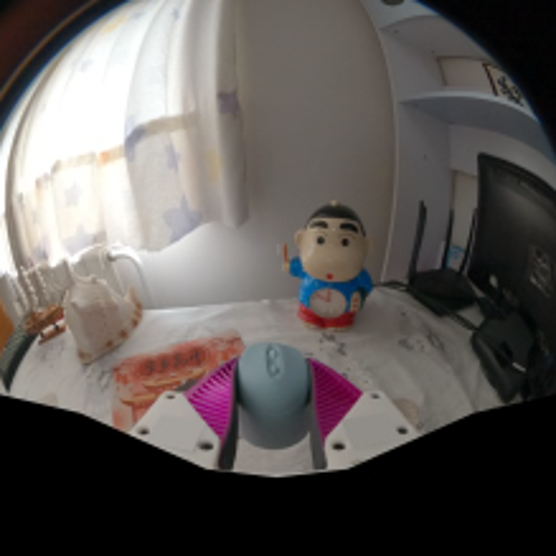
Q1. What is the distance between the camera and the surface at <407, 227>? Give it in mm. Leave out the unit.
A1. 630

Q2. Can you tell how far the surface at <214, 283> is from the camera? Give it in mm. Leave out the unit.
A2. 724

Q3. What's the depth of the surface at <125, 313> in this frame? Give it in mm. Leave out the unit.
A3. 390

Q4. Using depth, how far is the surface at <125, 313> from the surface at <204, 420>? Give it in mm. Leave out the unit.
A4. 430

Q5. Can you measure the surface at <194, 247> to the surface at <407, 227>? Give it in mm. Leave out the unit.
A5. 693

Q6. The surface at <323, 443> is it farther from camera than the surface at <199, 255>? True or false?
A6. False

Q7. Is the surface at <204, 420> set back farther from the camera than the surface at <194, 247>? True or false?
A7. False

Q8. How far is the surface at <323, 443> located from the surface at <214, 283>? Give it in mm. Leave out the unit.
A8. 698

